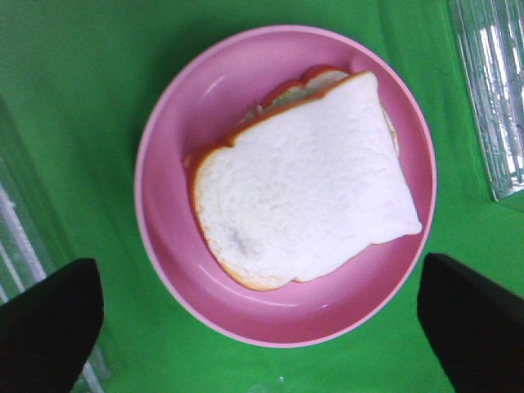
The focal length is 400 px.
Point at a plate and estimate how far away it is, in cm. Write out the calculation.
Location: (214, 92)
Endpoints: (285, 25), (285, 346)
Size in pixels = 346 - 25 = 321 px
Real size ≈ 20.7 cm
Depth = focal length * real size / size in pixels = 400 * 20.7 / 321 = 25.8 cm
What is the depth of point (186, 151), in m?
0.265
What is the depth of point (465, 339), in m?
0.099
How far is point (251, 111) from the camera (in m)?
0.259
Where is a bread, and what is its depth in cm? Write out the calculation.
Location: (304, 188)
Endpoints: (201, 229), (395, 152)
Size in pixels = sqrt((395 - 201)^2 + (229 - 152)^2) = 209 px
Real size ≈ 13.2 cm
Depth = focal length * real size / size in pixels = 400 * 13.2 / 209 = 25.3 cm
